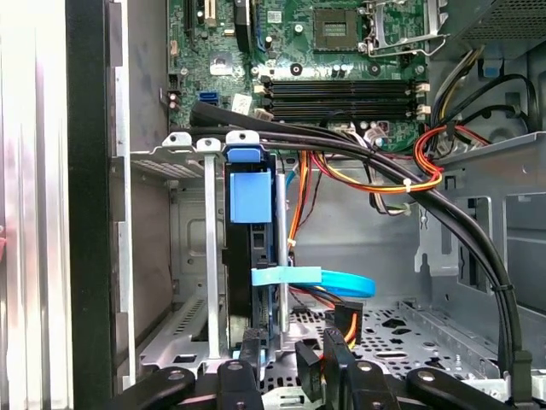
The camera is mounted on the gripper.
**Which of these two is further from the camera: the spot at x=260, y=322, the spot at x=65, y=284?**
the spot at x=65, y=284

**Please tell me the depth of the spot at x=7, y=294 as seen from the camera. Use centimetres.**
around 33.0 centimeters

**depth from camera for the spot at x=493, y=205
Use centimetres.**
around 23.4 centimeters

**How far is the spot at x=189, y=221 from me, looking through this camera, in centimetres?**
around 33.2 centimeters

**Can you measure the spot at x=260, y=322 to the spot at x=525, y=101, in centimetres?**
around 34.3 centimeters

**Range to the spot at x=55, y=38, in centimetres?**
around 33.3 centimeters

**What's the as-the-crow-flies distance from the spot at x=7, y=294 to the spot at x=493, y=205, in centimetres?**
around 43.7 centimeters

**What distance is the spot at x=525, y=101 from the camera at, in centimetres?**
around 33.3 centimeters

